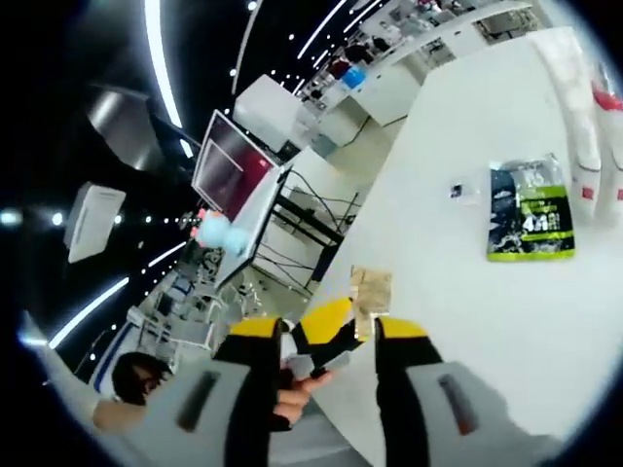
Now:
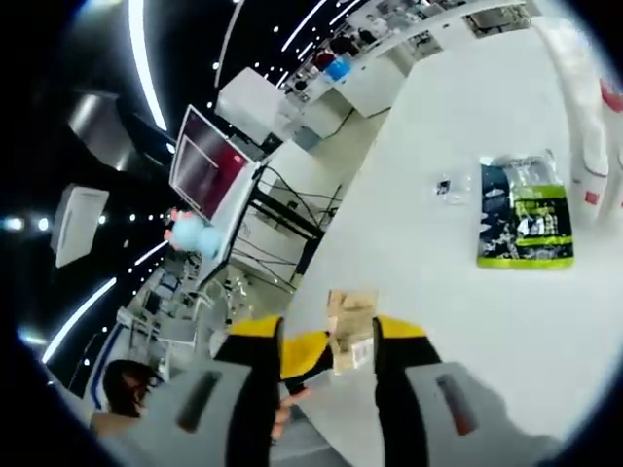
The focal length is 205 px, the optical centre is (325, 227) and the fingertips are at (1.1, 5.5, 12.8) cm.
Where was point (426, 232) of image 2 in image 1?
[441, 231]
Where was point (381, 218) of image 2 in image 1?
[399, 219]
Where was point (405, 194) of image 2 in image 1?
[422, 197]
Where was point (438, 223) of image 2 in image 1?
[452, 223]
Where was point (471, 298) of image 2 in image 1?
[481, 290]
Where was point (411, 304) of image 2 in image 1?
[425, 298]
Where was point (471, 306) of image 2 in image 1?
[481, 298]
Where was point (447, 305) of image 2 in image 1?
[458, 298]
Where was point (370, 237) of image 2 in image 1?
[389, 237]
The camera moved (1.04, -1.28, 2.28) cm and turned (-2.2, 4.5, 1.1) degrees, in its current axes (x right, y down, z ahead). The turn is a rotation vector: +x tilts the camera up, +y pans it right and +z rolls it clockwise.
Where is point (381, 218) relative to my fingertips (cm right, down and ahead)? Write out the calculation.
Match in image 1: (399, 219)
Lens distortion: small
With the camera's turn undone = (399, 219) rotated by (2.2, -4.5, -1.1) degrees = (381, 210)
Disparity in y = 210 - 218 = -8 px, too small to triangulate
Depth by eye: about 32.3 cm
Right of the camera: about 9.0 cm
Down from the camera: about -1.5 cm
Offset = (right, down, depth) - fingertips = (9.0, -1.5, 32.3) - (1.1, 5.5, 12.8) = (7.9, -7.0, 19.5) cm
Between the fingers? no
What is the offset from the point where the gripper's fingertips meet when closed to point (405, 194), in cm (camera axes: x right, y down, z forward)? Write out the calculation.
Match in image 1: (422, 197)
Lens distortion: small
With the camera's turn undone = (422, 197) rotated by (2.2, -4.5, -1.1) degrees = (403, 188)
Disparity in y = 188 - 194 = -6 px, too small to triangulate
Depth by eye: about 30.8 cm
Right of the camera: about 12.8 cm
Down from the camera: about -5.4 cm
Offset = (right, down, depth) - fingertips = (12.8, -5.4, 30.8) - (1.1, 5.5, 12.8) = (11.7, -10.9, 18.0) cm
Between the fingers? no
